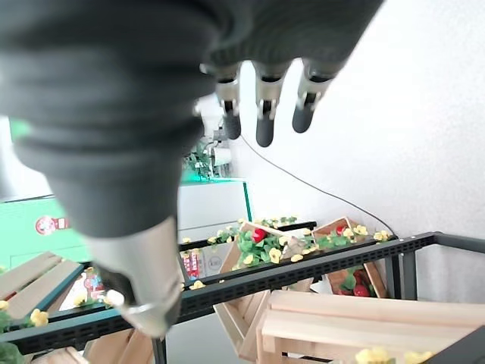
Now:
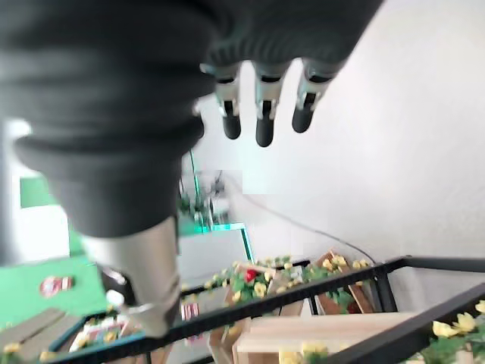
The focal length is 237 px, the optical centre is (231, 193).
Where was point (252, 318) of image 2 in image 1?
[271, 291]
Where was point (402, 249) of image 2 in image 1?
[432, 224]
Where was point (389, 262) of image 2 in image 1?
[417, 238]
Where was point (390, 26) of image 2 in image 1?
out of view
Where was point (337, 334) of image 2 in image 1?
[379, 325]
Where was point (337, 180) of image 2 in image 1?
[368, 140]
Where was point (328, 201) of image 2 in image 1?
[352, 163]
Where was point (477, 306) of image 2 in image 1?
out of view
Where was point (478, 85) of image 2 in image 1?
out of view
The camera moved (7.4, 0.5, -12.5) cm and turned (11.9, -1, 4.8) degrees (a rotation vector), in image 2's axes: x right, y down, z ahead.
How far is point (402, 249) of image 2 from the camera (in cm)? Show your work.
In image 1: (432, 224)
Lens distortion: small
Without the rotation = (432, 224) rotated by (-11.9, 1, -4.8) degrees = (452, 258)
Shift in x = 452 - 402 = 50 px
Pixels from centre = 452 - 231 = 221 px
Depth = (focal length * move right - pixels from centre * move ahead) / shift = (237 * 7.4 - 221 * (-12.5)) / 50 = (1753.8 - (-2762.5)) / 50 = 4516.3 / 50 = 90.3 cm
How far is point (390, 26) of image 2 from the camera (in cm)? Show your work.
In image 1: out of view, so can't triangulate
Estimated depth ≈ 83.6 cm
